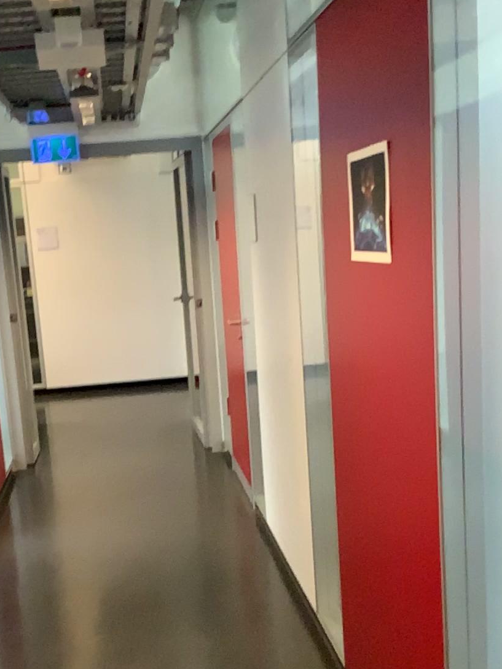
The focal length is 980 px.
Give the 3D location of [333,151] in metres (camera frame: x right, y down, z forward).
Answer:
(0.23, -0.52, 2.85)

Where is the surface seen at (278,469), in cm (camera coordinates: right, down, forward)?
(12, 61, 440)

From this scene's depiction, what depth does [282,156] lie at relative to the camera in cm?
411

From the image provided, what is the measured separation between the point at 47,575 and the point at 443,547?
283 cm

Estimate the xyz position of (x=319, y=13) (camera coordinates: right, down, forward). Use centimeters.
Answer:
(20, -97, 310)

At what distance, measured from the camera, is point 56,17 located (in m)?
3.27

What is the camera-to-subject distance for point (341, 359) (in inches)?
112

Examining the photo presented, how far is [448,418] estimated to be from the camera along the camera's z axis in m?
2.12

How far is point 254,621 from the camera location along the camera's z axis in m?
3.89

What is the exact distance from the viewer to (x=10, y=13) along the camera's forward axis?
327 centimetres

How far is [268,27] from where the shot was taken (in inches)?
156

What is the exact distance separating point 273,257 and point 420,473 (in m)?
2.17

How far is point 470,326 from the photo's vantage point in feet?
6.86

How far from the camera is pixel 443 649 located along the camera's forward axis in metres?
2.20
